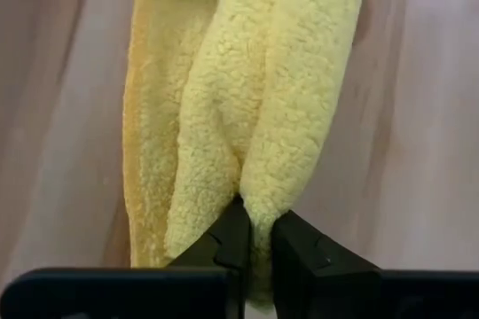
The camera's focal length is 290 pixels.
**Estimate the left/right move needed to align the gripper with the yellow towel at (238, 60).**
0.9 centimeters to the left.

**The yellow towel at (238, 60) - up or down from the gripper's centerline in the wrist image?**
Up.

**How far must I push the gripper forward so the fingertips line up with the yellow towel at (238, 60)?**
0.8 centimeters.

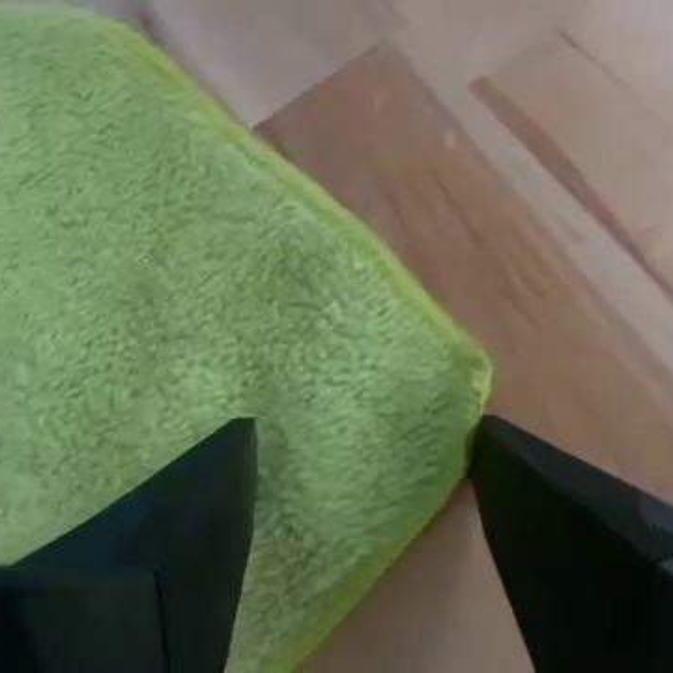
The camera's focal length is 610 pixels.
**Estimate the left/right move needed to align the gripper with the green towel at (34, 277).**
7.0 centimeters to the left.

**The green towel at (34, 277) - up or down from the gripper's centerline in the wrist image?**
Up.

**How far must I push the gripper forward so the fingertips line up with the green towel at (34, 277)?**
3.0 centimeters.

